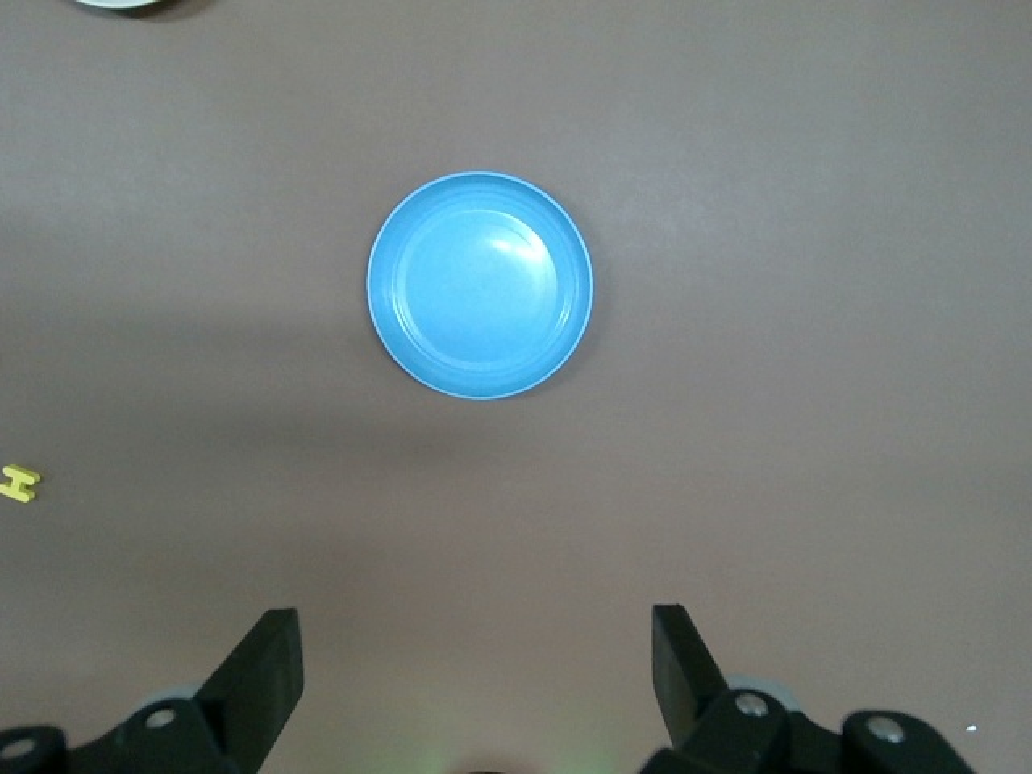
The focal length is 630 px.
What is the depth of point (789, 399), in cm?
58.1
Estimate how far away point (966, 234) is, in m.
0.547
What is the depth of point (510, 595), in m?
0.630
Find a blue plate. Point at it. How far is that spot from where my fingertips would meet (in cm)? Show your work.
Where the fingertips would meet: at (478, 616), depth: about 16.4 cm
Blue plate: at (481, 286), depth: about 56.1 cm
Forward = object depth - fingertip depth = 56.1 - 16.4 = 39.7 cm
Right of the fingertips: about -2.3 cm
Down from the fingertips: about -15.3 cm
Total distance = sqrt(forward^2 + right^2 + down^2) = sqrt(39.7^2 + (-2.3)^2 + (-15.3)^2) = 42.6 cm
